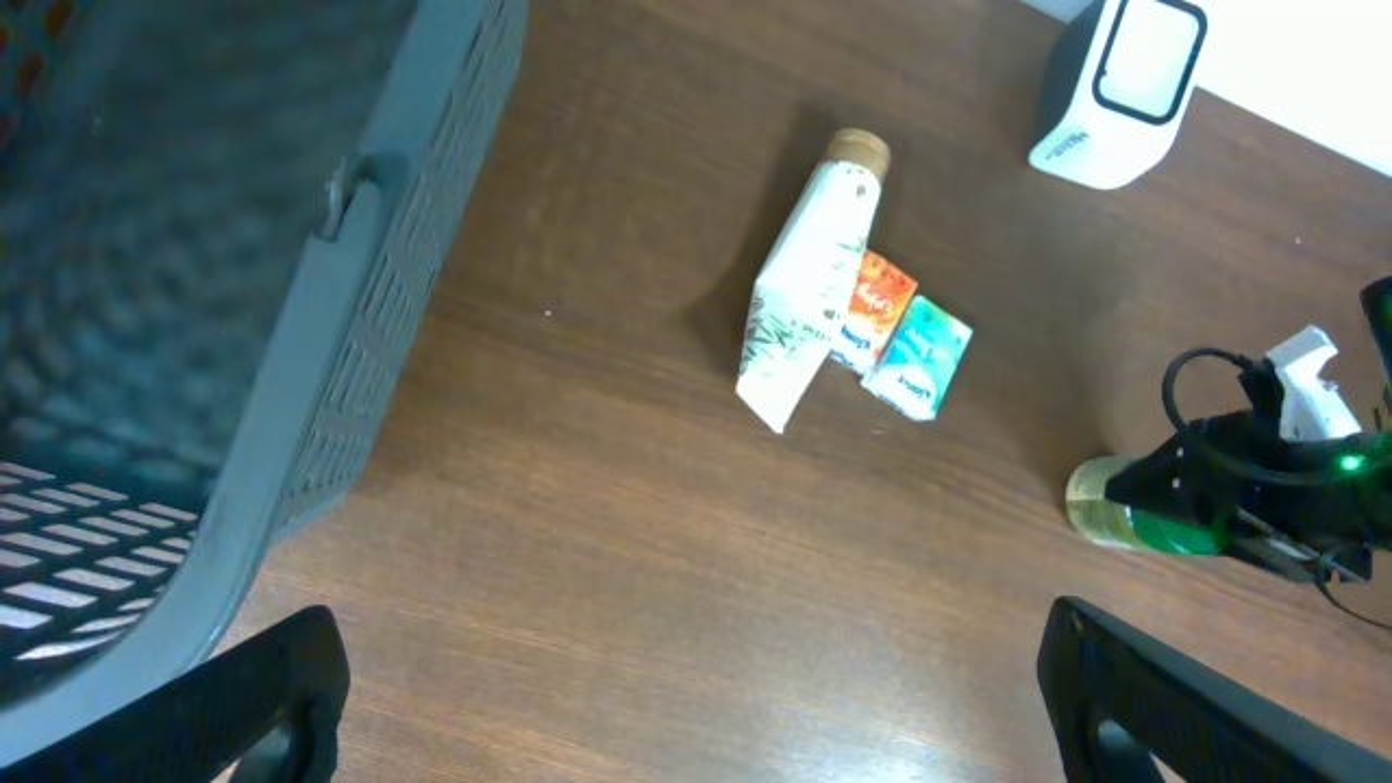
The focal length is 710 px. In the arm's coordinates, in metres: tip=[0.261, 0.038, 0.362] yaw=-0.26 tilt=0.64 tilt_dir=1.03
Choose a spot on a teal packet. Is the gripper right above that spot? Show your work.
Teal packet: pixel (910, 377)
Spot straight below the gripper: (576, 530)
Error right in the image ≈ 0.221 m
Error up in the image ≈ 0.105 m
Image right, in the arm's axes = (cos(yaw), sin(yaw)) = (cos(-0.26), sin(-0.26)) = (0.966, -0.257)
Image up, in the arm's axes = (-sin(yaw), cos(yaw)) = (0.257, 0.966)
Move = error right × image right + error up × image up = 0.221 × (0.966, -0.257) + 0.105 × (0.257, 0.966) = (0.240, 0.045) m
Target = tip + move = (0.261, 0.038) + (0.240, 0.045) = (0.501, 0.083) m
Length of the move = √(0.240² + 0.045²) = 0.244 m
Lined up (within 0.02 m)? 0.244 ≥ 0.02, so no
